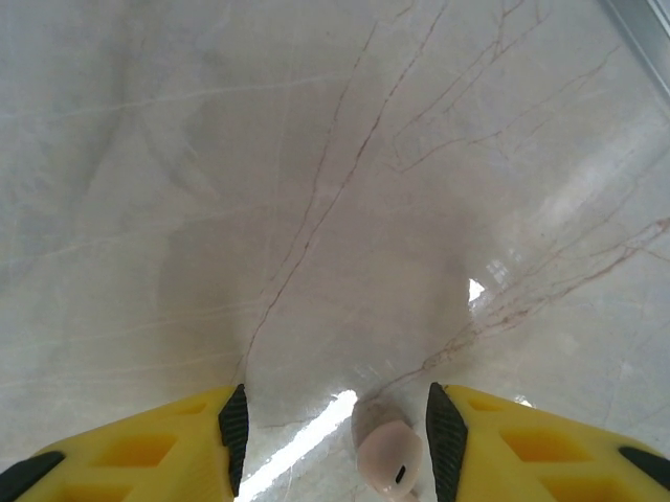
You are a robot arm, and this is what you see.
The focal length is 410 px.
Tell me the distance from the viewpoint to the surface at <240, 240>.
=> ~8.6 centimeters
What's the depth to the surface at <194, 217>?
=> ~8.3 centimeters
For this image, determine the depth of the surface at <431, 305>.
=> ~9.4 centimeters
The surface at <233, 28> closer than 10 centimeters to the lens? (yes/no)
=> yes
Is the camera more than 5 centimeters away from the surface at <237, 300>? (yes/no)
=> yes
